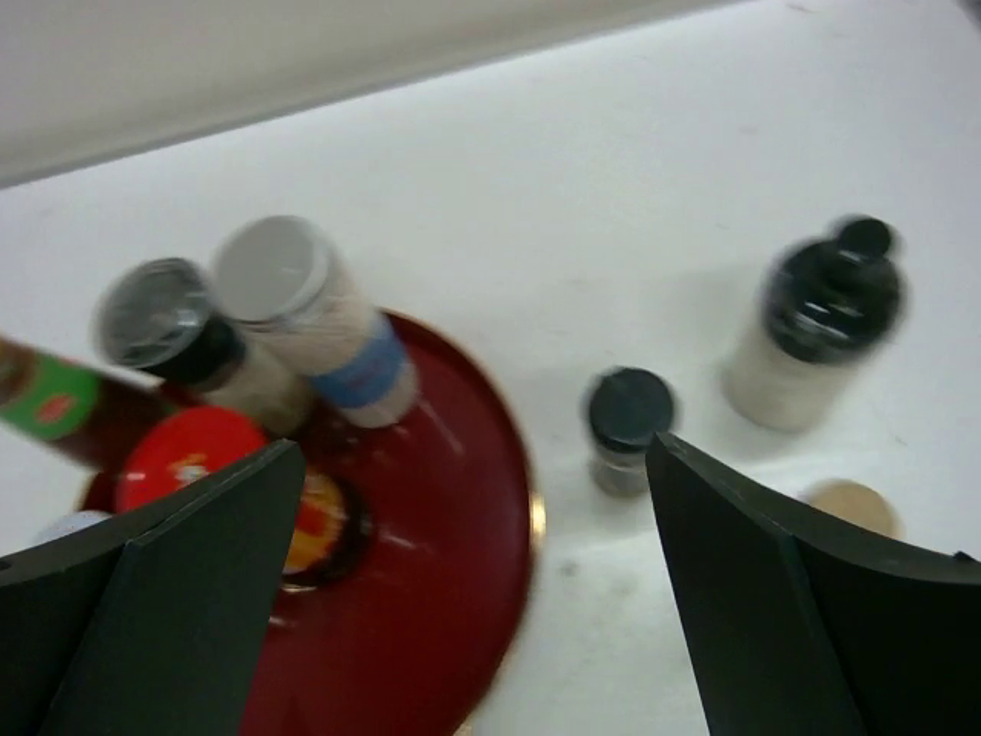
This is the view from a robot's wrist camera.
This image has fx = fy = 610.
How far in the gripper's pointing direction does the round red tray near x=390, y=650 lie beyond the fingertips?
1.7 centimeters
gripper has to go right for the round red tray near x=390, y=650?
no
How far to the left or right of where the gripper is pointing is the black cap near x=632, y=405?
6.7 centimeters to the right
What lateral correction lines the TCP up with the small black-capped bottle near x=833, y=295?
15.1 centimeters to the right
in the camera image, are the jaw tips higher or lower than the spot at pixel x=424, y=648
higher
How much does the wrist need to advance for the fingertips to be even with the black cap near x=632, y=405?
7.8 centimeters
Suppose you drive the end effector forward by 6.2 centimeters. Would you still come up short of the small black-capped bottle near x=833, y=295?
yes
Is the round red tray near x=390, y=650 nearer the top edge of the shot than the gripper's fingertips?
no
